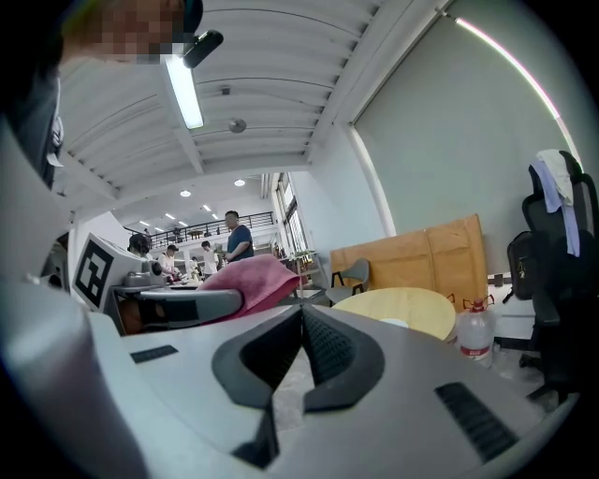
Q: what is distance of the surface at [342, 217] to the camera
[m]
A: 2.14
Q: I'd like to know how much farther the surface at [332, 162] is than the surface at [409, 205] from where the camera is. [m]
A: 0.85
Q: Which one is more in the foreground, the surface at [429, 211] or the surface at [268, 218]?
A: surface at [429, 211]
